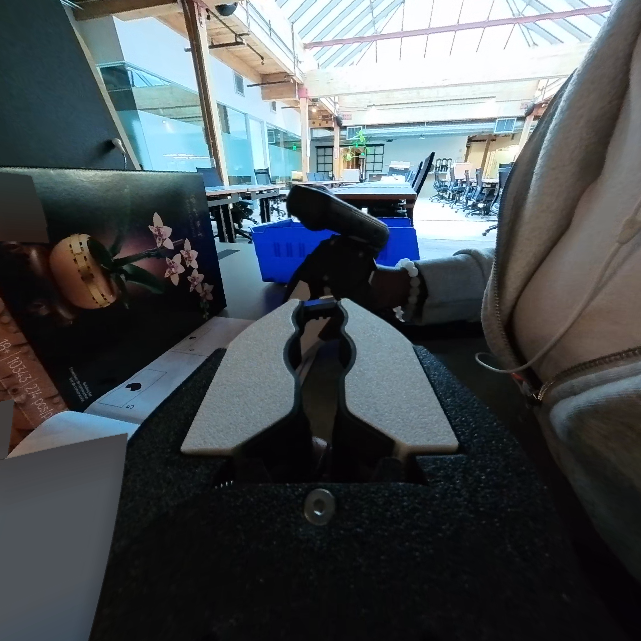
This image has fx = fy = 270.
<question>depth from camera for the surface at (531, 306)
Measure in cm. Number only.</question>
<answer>19.3</answer>
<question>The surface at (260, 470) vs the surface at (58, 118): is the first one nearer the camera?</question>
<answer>Yes</answer>
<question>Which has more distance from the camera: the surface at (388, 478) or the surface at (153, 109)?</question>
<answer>surface at (153, 109)</answer>
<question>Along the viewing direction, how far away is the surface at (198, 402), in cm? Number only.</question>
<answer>7.6</answer>
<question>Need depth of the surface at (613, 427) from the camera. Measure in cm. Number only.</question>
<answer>11.9</answer>
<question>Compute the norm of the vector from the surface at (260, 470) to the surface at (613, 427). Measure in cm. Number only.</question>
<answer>15.6</answer>
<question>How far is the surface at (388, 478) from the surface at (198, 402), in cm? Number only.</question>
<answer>5.3</answer>
